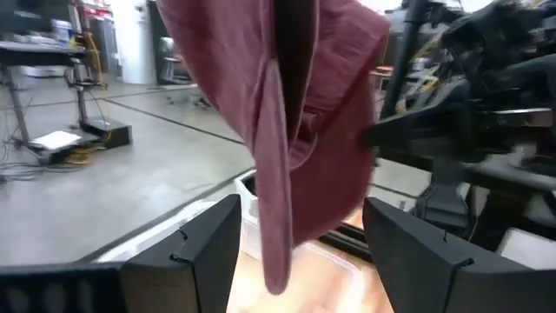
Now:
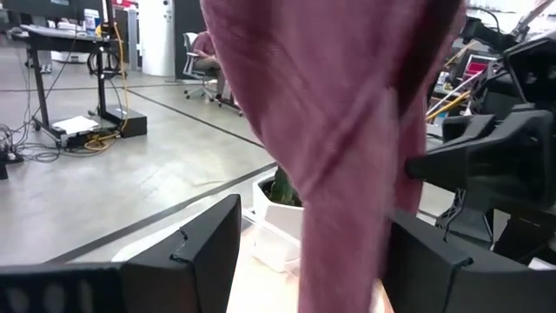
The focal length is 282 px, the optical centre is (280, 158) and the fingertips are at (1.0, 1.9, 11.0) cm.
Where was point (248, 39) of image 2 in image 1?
[196, 37]
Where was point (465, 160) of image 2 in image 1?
[408, 126]
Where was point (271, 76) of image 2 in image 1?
[218, 64]
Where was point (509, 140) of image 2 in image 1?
[440, 107]
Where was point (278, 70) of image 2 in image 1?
[221, 60]
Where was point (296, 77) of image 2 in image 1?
[228, 64]
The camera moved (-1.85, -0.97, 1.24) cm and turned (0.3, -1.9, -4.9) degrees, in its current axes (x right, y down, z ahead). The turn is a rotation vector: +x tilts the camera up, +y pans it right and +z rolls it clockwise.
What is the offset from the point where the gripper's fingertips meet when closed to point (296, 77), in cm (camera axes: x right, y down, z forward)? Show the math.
Same point in image 1: (228, 64)
Lens distortion: small
Corrected for the turn = (228, 64) rotated by (-0.3, 1.9, 4.9) degrees = (246, 62)
Shift in x = 246 − 296 = -50 px
Pixels from centre = 246 − 280 = -34 px
Depth = (focal length × move right − pixels from centre × move ahead) ÷ shift = (282 × (-1.85) − (-34) × 1.24) ÷ (-50) = (-521.7 − (-42.16)) ÷ (-50) = -479.54 ÷ (-50) = 9.6 cm
Right of the camera = (x − centre x) × depth ÷ focal length = (296 − 280) × 9.6 ÷ 282 = 0.5 cm
Down from the camera = (y − centre y) × depth ÷ focal length = (77 − 158) × 9.6 ÷ 282 = -2.8 cm
From the fingertips = (right, down, depth) − fingertips = (0.5, -2.8, 9.6) − (1.0, 1.9, 11.0) = (-0.5, -4.7, -1.4) cm
If I closed now, would that point be between the fingertips? no
